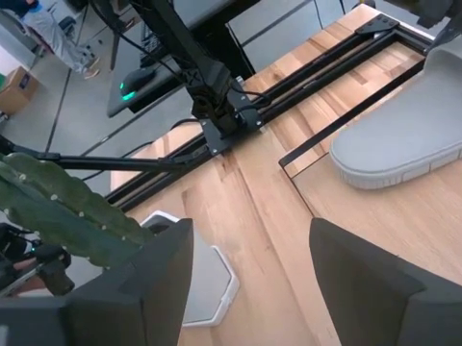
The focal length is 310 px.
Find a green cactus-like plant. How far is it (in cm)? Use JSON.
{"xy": [48, 202], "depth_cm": 27.5}
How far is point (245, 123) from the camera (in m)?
0.661
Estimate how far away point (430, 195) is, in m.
0.273
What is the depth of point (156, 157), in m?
0.804
